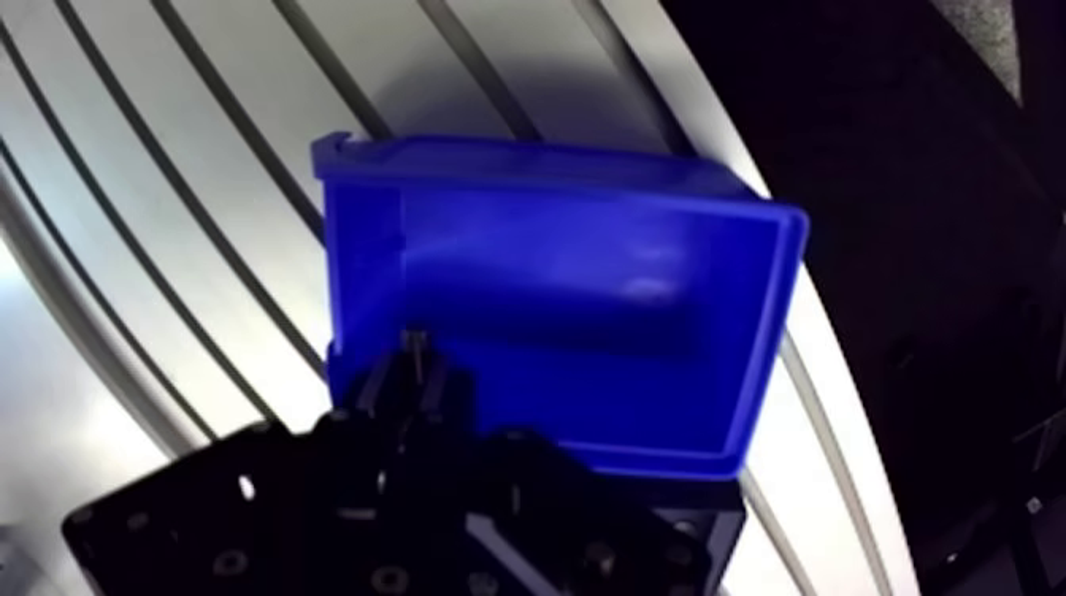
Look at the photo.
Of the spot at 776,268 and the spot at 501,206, the spot at 501,206 is lower.
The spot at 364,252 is two centimetres above the table.
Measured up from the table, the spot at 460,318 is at zero centimetres.
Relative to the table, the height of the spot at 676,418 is five centimetres.
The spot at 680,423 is five centimetres above the table.
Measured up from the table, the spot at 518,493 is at fifteen centimetres.
